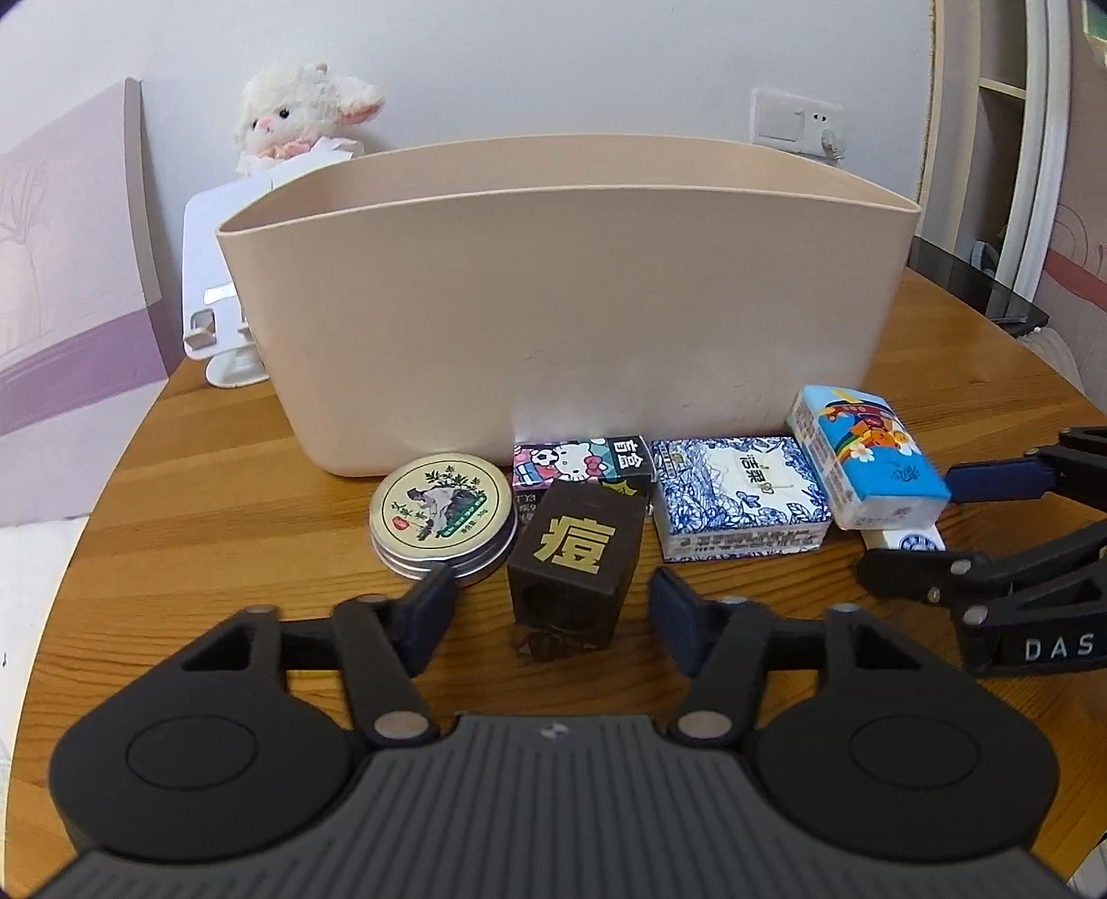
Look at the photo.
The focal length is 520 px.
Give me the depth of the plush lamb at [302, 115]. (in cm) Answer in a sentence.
The estimated depth of the plush lamb at [302, 115] from the camera is 38.1cm.

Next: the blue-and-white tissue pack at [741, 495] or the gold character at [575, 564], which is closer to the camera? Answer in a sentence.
Comparing the blue-and-white tissue pack at [741, 495] and the gold character at [575, 564], the smaller distance from the camera belongs to the gold character.

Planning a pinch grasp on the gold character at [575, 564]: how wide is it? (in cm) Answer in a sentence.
The width across the gold character at [575, 564] works out to 1.8cm.

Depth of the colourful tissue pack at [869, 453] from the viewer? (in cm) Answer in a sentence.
In camera coordinates, the colourful tissue pack at [869, 453] has a depth of 16.4cm.

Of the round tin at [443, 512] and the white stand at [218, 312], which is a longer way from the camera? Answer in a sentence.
Comparing the white stand at [218, 312] and the round tin at [443, 512], the more distant object is the white stand.

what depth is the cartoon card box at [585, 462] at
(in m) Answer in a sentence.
The camera sees the cartoon card box at [585, 462] at a depth of 0.192m.

